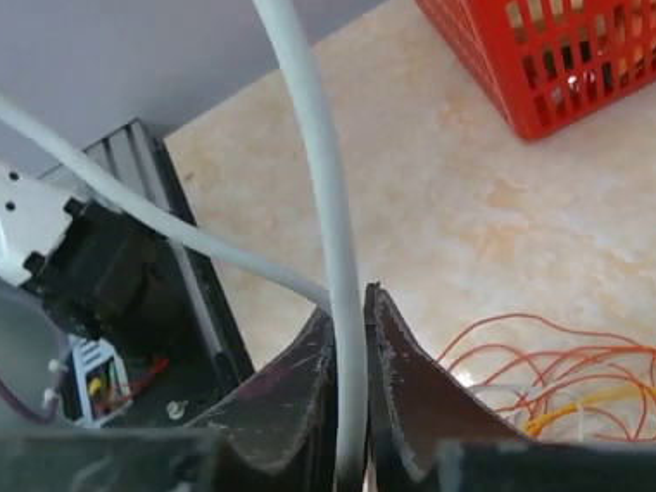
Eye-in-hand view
Prompt: Not the pixel distance, the real one: how far is the spot at pixel <149, 11> from the spot at pixel <47, 479>? A rough figure will do.
Response: ~0.75 m

Prompt: Estimate the distance that separates the spot at pixel <492, 382> and the spot at pixel <254, 365>. A rough figure will do.
Response: ~0.19 m

Prompt: depth of the spot at pixel <149, 11>
A rough figure will do.
Response: ~0.72 m

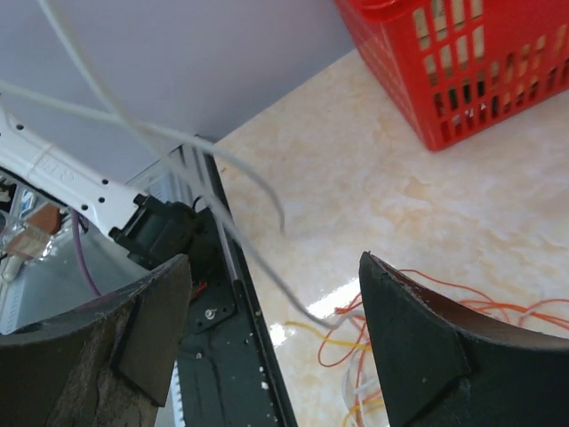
Prompt: Not the pixel distance, the real one: how far is the spot at pixel <261, 330> from the spot at pixel <142, 79>? A rough figure will do.
Response: ~0.47 m

Prompt: Estimate the distance that separates the spot at pixel <392, 196> and the spot at pixel <238, 325>. A rough figure will do.
Response: ~0.25 m

Prompt: depth of the spot at pixel <524, 149>
A rough figure will do.
Response: ~0.39 m

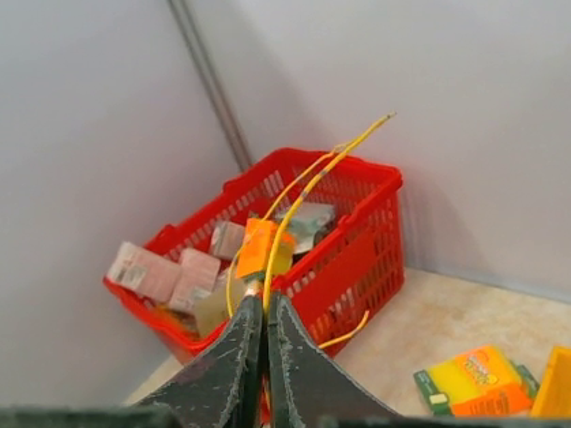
Prompt: Not the pixel distance, the real one: how far is the spot at pixel <420, 408> from the spot at pixel <517, 293>? A rough figure will do.
Response: ~0.27 m

Prompt: Estimate the distance that separates the spot at pixel <217, 423> and the spot at pixel <480, 316>. A rough figure will do.
Response: ~0.89 m

Prompt: depth of the spot at pixel <517, 293>
A rough figure will do.
Response: ~0.89 m

